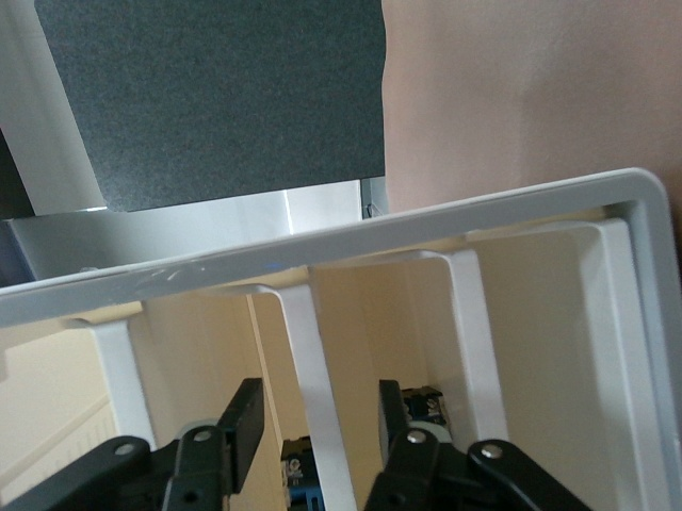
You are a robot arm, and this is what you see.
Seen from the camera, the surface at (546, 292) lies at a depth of 0.222 m.
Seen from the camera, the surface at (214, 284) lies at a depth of 0.144 m.
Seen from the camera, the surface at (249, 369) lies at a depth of 0.258 m.
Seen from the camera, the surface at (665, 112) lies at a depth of 0.169 m.
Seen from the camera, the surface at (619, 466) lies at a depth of 0.196 m.
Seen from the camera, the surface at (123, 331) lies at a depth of 0.145 m.
